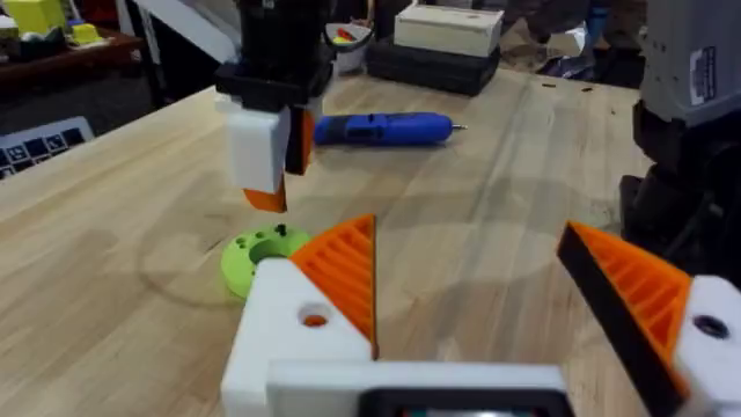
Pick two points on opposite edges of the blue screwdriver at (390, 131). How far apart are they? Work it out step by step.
Physical size: about 4.4 cm
Endpoints: (390, 114), (390, 145)
Apparent size = 145 - 114 = 31 px
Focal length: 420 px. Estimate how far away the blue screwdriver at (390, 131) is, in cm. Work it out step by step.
Distance from the camera = focal length * physical size / apparent size = 420 * 4.4 / 31 = 59.6 cm
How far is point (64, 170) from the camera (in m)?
0.540
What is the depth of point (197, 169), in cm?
55.1
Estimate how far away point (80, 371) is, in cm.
31.5
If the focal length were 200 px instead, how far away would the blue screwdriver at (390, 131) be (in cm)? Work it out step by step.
Distance from the camera = focal length * physical size / apparent size = 200 * 4.4 / 31 = 28.4 cm
